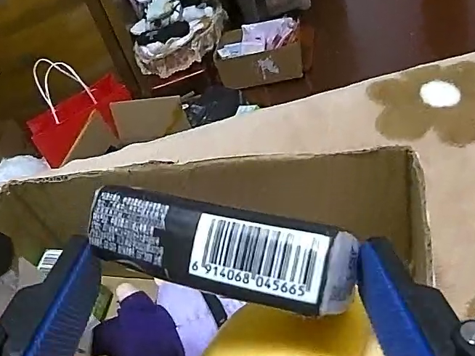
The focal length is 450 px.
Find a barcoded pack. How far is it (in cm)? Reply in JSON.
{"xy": [224, 252], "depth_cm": 9.6}
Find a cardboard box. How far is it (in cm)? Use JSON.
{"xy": [420, 219], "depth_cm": 15.3}
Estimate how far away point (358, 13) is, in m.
1.503
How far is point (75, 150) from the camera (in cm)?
80.1
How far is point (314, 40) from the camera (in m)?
1.420
